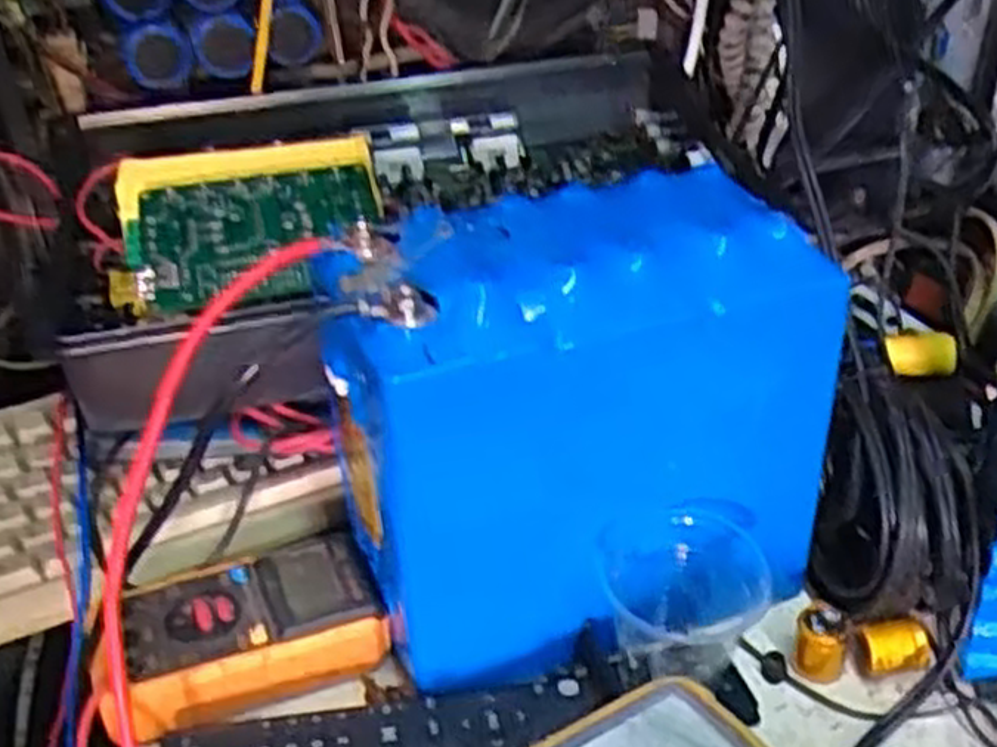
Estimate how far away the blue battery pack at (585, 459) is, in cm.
46.6
